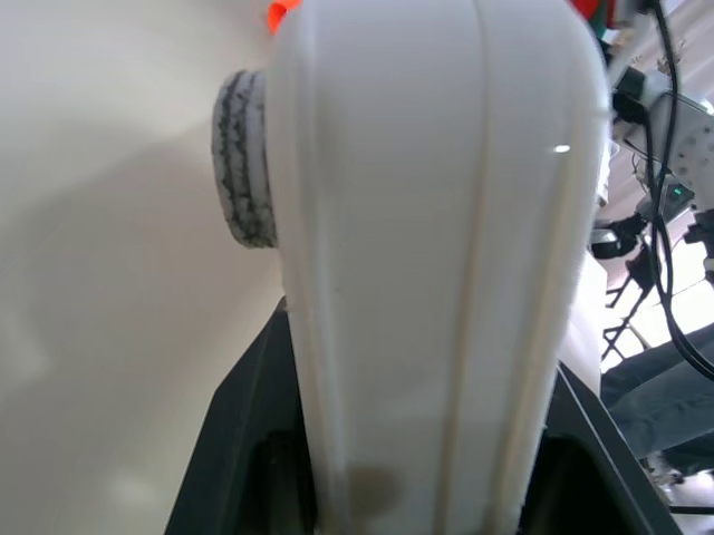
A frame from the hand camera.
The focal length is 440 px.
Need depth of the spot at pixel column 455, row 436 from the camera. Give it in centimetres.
around 6 cm
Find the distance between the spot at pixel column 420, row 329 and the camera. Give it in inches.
around 2 in
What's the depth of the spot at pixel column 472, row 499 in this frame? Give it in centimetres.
around 6 cm
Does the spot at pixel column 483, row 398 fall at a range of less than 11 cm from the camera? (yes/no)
yes
